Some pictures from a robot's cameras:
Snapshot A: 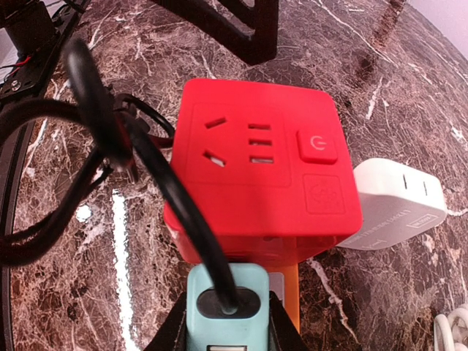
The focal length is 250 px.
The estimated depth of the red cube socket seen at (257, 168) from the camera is seven centimetres.
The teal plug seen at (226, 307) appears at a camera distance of six centimetres.
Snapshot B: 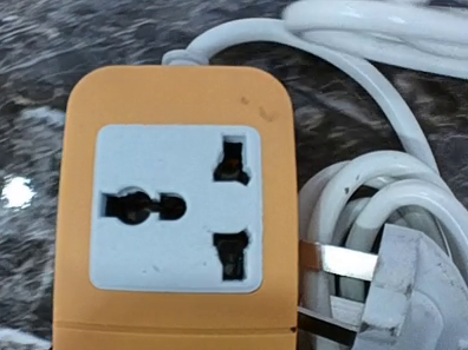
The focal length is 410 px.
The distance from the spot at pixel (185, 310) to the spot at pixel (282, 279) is two centimetres.
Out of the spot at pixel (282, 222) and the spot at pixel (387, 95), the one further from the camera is the spot at pixel (387, 95).
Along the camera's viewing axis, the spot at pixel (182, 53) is twelve centimetres out.
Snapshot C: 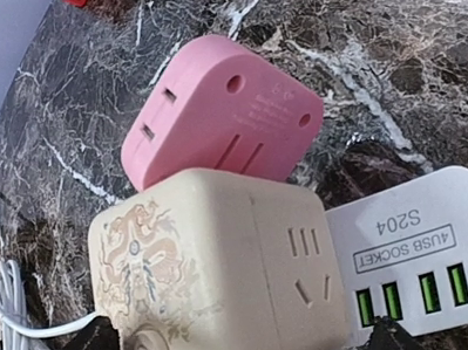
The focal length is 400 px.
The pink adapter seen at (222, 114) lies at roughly twelve centimetres from the camera.
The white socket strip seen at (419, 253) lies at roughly eleven centimetres from the camera.
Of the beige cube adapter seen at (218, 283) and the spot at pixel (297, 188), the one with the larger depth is the spot at pixel (297, 188).
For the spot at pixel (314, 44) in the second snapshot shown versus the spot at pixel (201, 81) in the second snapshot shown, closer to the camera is the spot at pixel (201, 81) in the second snapshot shown.
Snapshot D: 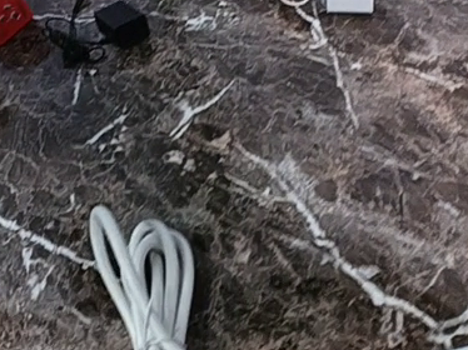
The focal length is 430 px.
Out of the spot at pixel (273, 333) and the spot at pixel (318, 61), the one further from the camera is the spot at pixel (318, 61).
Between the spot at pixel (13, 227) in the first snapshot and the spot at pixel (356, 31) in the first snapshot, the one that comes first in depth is the spot at pixel (13, 227) in the first snapshot.
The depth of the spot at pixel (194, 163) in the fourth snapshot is thirty centimetres.
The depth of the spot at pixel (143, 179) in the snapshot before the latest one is eleven centimetres.
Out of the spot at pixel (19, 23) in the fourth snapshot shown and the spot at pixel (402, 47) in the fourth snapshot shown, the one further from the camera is the spot at pixel (19, 23) in the fourth snapshot shown.
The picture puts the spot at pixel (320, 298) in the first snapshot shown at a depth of fourteen centimetres.
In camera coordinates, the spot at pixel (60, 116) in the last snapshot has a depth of thirty-six centimetres.
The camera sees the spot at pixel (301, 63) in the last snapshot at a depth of thirty-four centimetres.
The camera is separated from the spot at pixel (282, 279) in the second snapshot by seven centimetres.
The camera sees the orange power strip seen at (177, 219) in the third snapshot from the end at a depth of eight centimetres.
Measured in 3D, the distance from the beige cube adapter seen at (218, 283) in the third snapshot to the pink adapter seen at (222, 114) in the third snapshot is five centimetres.
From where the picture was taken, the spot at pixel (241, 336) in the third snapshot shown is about eight centimetres away.
